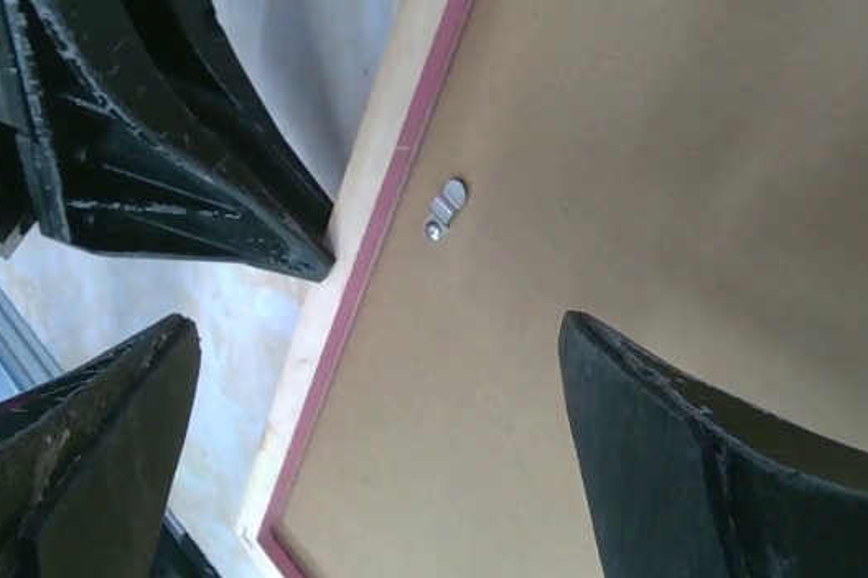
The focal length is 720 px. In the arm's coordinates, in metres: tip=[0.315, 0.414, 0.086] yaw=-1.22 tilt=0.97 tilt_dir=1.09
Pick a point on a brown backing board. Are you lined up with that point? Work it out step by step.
Brown backing board: pixel (763, 132)
Going straight down, the gripper lands at: (533, 273)
Error right in the picture ≈ 0.053 m
Error up in the picture ≈ 0.041 m
Picture right, in the arm's axes = (cos(yaw), sin(yaw)) = (cos(-1.22), sin(-1.22)) = (0.344, -0.939)
Picture up, in the arm's axes = (-sin(yaw), cos(yaw)) = (0.939, 0.344)
Move = error right · picture right + error up · picture up = 0.053 · (0.344, -0.939) + 0.041 · (0.939, 0.344) = (0.057, -0.036) m
New position = tip + move = (0.315, 0.414) + (0.057, -0.036) = (0.372, 0.378) m
Distance to move = √(0.057² + (-0.036)²) = 0.067 m
Lined up (within 0.02 m)? 0.067 ≥ 0.02, so no
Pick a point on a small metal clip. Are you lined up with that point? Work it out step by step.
Small metal clip: pixel (447, 203)
Going straight down, the gripper lands at: (533, 273)
Error right in the picture ≈ -0.028 m
Error up in the picture ≈ 0.016 m
Picture right, in the arm's axes = (cos(yaw), sin(yaw)) = (cos(-1.22), sin(-1.22)) = (0.344, -0.939)
Picture up, in the arm's axes = (-sin(yaw), cos(yaw)) = (0.939, 0.344)
Move = error right · picture right + error up · picture up = -0.028 · (0.344, -0.939) + 0.016 · (0.939, 0.344) = (0.005, 0.032) m
New position = tip + move = (0.315, 0.414) + (0.005, 0.032) = (0.320, 0.446) m
Distance to move = √(0.005² + 0.032²) = 0.032 m
Lined up (within 0.02 m)? 0.032 ≥ 0.02, so no
